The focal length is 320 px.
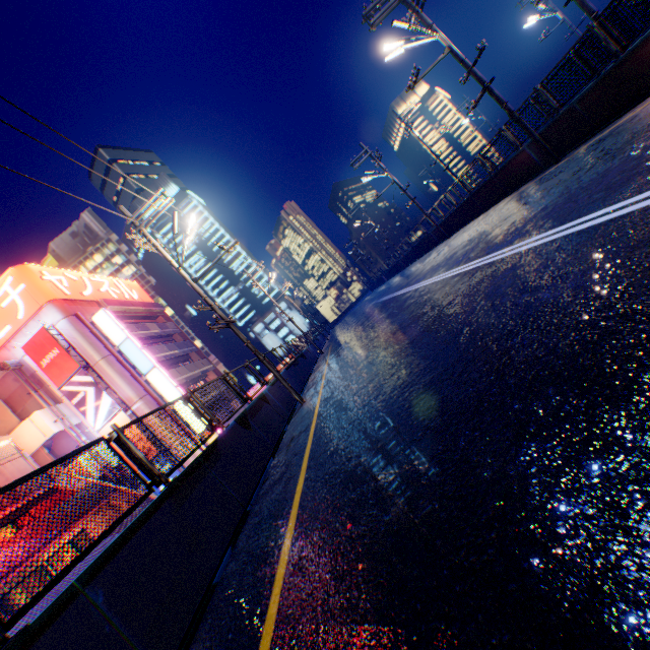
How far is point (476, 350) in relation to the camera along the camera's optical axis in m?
4.00

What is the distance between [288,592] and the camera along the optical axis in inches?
113

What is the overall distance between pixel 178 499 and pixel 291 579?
274 centimetres

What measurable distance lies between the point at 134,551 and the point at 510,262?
23.9 ft

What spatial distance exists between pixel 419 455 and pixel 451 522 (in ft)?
3.10

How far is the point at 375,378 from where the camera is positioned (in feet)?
22.2

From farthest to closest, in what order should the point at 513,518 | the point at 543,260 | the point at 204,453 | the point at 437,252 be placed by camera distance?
the point at 437,252 → the point at 204,453 → the point at 543,260 → the point at 513,518

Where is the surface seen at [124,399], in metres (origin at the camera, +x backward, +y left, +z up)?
(-26.33, 16.25, -6.05)

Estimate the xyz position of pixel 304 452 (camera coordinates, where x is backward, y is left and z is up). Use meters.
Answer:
(-6.29, 0.40, -2.46)

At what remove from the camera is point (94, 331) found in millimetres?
27188

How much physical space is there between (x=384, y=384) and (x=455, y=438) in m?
3.05

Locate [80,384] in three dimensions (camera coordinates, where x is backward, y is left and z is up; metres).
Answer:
(-25.48, 19.15, -4.66)

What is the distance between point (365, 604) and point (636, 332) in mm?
2574

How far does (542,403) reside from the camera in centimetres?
236

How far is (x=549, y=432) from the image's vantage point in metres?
2.10

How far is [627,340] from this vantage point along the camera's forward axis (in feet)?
7.33

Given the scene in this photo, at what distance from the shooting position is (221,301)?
79688 millimetres

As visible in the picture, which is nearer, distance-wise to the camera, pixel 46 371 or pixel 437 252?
pixel 437 252

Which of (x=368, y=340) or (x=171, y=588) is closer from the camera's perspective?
(x=171, y=588)

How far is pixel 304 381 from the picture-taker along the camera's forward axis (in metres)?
17.2

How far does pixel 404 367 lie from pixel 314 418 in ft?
10.8

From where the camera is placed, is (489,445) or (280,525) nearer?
(489,445)

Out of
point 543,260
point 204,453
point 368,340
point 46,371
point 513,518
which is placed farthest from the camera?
point 46,371
